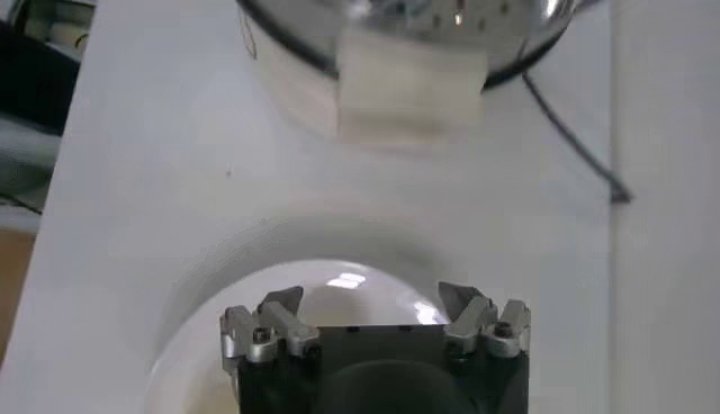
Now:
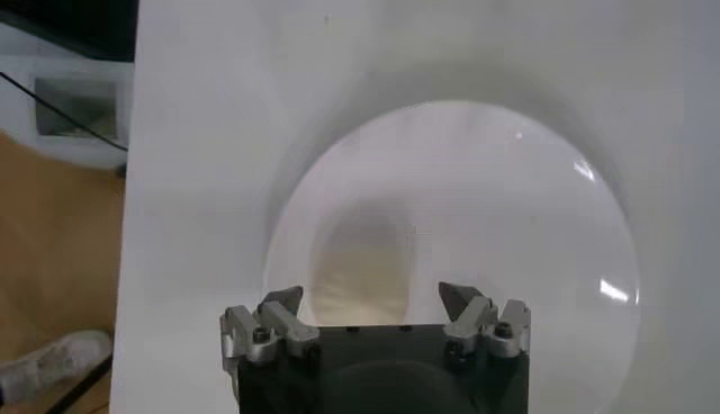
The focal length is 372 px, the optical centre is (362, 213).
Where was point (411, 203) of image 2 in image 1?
hidden
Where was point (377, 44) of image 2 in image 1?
[267, 197]
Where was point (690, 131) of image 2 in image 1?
[525, 291]
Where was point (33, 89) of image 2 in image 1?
out of view
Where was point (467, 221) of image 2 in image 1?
hidden
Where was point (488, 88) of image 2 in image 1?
[359, 243]
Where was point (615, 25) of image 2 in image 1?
[470, 199]
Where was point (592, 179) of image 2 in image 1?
hidden
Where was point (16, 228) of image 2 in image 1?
out of view
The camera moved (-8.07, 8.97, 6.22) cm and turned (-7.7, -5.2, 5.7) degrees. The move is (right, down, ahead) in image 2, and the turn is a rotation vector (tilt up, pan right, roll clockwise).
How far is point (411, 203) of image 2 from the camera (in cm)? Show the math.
In image 1: hidden, so can't triangulate
Estimated depth ≈ 31.8 cm
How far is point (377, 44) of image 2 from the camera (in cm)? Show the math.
In image 1: (267, 197)
Lens distortion: small
Without the rotation = (267, 197) rotated by (7.7, 5.2, -5.7) degrees = (298, 155)
Parallax in y = 155 - 44 = 111 px
Pixels from centre = 155 - 213 = -58 px
Depth = (focal length * move down - pixels from centre * move ahead) / parallax = (372 * 8.97 - (-58) * 6.22) / 111 = (3336.84 - (-360.76)) / 111 = 3697.6 / 111 = 33.3 cm
